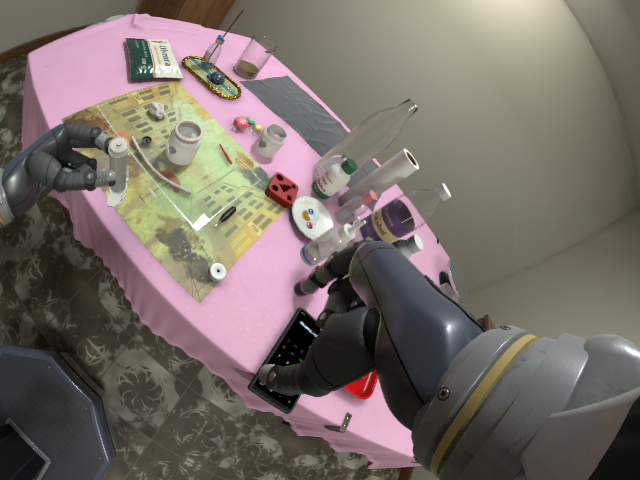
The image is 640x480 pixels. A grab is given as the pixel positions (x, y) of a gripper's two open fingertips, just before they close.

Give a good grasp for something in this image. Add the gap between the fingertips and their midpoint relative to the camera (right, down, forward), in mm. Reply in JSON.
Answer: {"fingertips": [[203, 261], [227, 285]], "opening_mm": 50, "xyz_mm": [-154, 49, 339]}

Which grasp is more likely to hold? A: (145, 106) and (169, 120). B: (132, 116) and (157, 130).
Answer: A

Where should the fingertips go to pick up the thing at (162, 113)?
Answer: [[141, 106], [171, 121]]

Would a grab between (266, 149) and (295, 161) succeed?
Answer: No

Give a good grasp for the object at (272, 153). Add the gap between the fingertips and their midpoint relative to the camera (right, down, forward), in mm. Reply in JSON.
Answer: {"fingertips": [[252, 138], [286, 150]], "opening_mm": 86, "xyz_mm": [-108, -206, 500]}

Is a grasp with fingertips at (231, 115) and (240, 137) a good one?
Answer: Yes

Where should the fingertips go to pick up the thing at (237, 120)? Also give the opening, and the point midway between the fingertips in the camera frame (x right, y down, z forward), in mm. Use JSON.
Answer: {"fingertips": [[229, 121], [249, 130]], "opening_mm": 51, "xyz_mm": [-182, -258, 497]}

